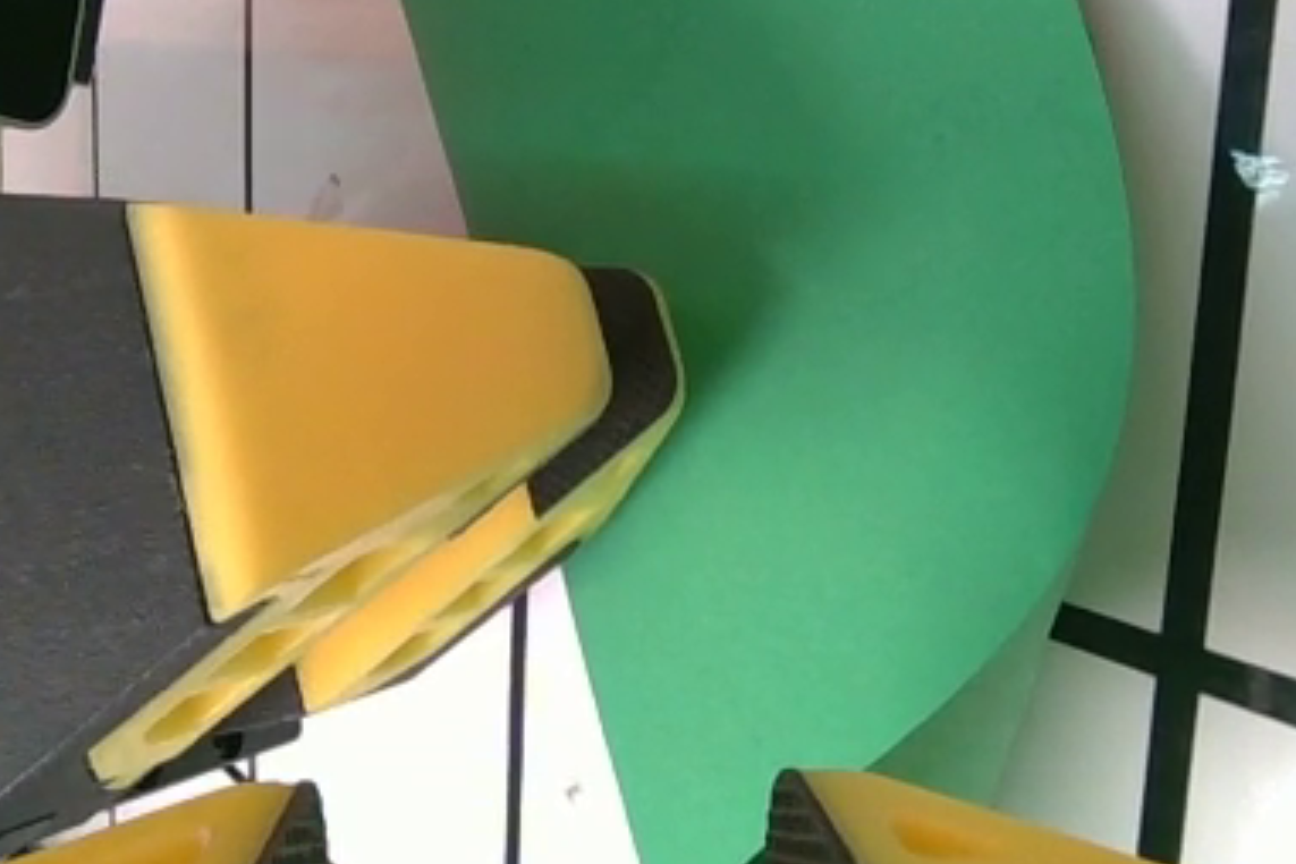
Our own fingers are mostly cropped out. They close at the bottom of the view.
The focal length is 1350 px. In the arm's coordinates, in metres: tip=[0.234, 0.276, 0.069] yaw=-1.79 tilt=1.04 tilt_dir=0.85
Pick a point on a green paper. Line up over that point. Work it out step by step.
Green paper: at (750, 39)
Going straight down, the gripper lands at: (1067, 696)
Offset right in the picture ≈ -0.035 m
Offset up in the picture ≈ 0.066 m
Picture right, in the arm's axes = (cos(yaw), sin(yaw)) = (cos(-1.79), sin(-1.79)) = (-0.217, -0.976)
Picture up, in the arm's axes = (-sin(yaw), cos(yaw)) = (0.976, -0.217)
Move = offset right · picture right + offset up · picture up = -0.035 · (-0.217, -0.976) + 0.066 · (0.976, -0.217) = (0.072, 0.020) m
Goal = tip + move = (0.234, 0.276) + (0.072, 0.020) = (0.306, 0.296) m
Length of the move = √(0.072² + 0.020²) = 0.075 m
Lined up already (within 0.02 m)? 0.075 ≥ 0.02, so no
